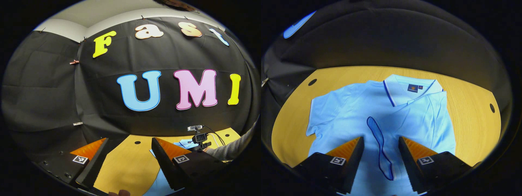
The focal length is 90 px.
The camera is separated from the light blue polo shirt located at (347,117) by 16.2cm.
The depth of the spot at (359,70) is 28.4cm.
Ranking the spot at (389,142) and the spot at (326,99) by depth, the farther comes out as the spot at (326,99).
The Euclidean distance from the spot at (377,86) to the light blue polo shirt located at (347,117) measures 11.3cm.
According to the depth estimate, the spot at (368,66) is 30.1cm from the camera.
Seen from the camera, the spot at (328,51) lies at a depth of 22.3cm.
